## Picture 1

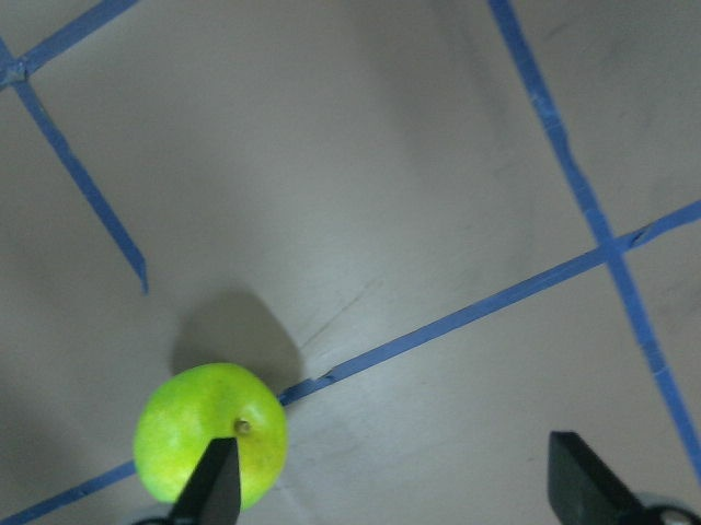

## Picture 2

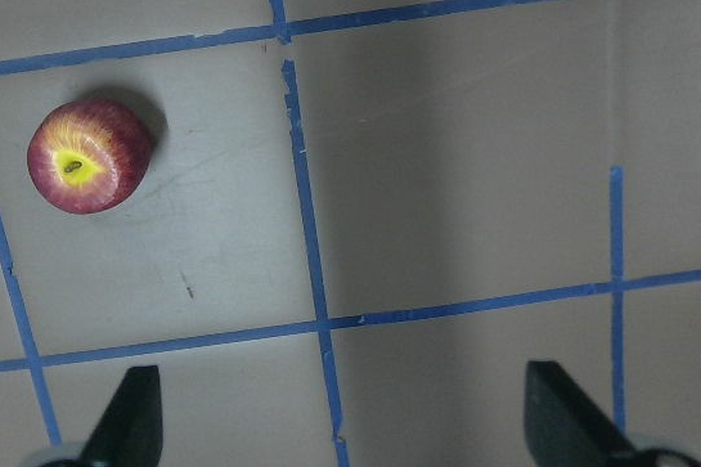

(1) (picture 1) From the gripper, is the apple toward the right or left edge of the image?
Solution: left
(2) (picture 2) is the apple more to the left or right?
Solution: left
